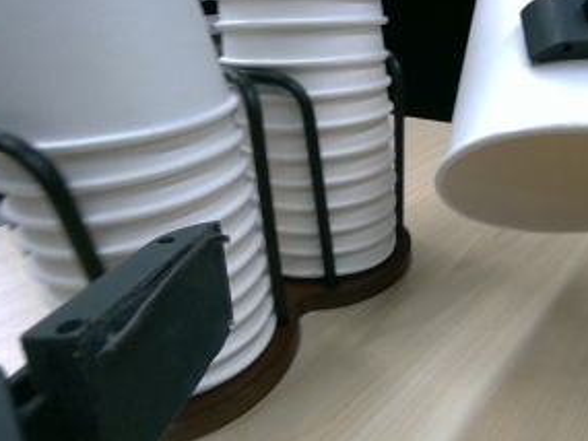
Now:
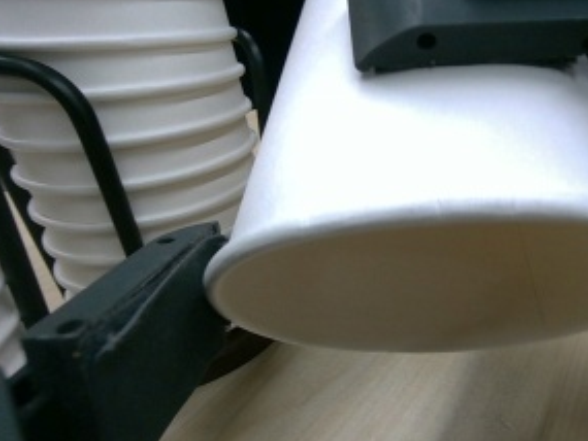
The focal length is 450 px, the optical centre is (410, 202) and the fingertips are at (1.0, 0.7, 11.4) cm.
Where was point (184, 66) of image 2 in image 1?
[361, 78]
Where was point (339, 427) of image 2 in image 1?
[455, 333]
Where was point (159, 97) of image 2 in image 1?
[347, 98]
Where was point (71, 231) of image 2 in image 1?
[284, 187]
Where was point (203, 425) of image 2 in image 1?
[354, 329]
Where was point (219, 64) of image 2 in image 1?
[379, 77]
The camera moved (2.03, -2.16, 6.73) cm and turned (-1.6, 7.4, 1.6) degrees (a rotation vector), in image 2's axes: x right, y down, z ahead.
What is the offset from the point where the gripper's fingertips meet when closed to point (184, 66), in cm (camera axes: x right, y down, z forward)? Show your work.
Match in image 1: (361, 78)
Lens distortion: small
With the camera's turn undone = (361, 78) rotated by (1.6, -7.4, -1.6) degrees = (297, 64)
Parallax in x = 297 - 184 = 113 px
Pixels from centre = 297 - 410 = -113 px
Depth = (focal length × move right - pixels from centre × move ahead) / parallax = (450 × 2.03 - (-113) × 6.73) / 113 = (913.5 - (-760.49)) / 113 = 1673.99 / 113 = 14.8 cm
Right of the camera = (x - centre x) × depth / focal length = (184 - 410) × 14.8 / 450 = -7.4 cm
Down from the camera = (y - centre y) × depth / focal length = (66 - 202) × 14.8 / 450 = -4.5 cm
Offset = (right, down, depth) - fingertips = (-7.4, -4.5, 14.8) - (1.0, 0.7, 11.4) = (-8.4, -5.2, 3.4) cm
If I closed now, would that point be between the fingertips? no
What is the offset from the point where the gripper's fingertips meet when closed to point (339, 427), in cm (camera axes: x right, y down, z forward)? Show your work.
Match in image 1: (455, 333)
Lens distortion: small
With the camera's turn undone = (455, 333) rotated by (1.6, -7.4, -1.6) degrees = (400, 318)
Parallax in y = 318 - 427 = -109 px
Pixels from centre = 318 - 202 = 116 px
Depth = (focal length × move down - pixels from centre × move ahead) / parallax = (450 × (-2.16) - 116 × 6.73) / (-109) = (-972 - 780.68) / (-109) = -1752.68 / (-109) = 16.1 cm
Right of the camera = (x - centre x) × depth / focal length = (339 - 410) × 16.1 / 450 = -2.5 cm
Down from the camera = (y - centre y) × depth / focal length = (427 - 202) × 16.1 / 450 = 8.1 cm
Offset = (right, down, depth) - fingertips = (-2.5, 8.1, 16.1) - (1.0, 0.7, 11.4) = (-3.5, 7.4, 4.7) cm
If I closed now, would that point be between the fingertips? no
